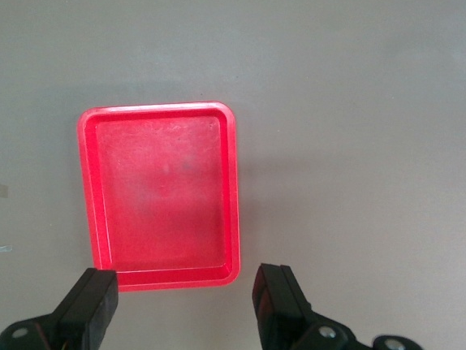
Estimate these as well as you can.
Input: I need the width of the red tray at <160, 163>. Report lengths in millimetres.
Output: 263 mm
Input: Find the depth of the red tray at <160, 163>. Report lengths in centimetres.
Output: 56.5 cm
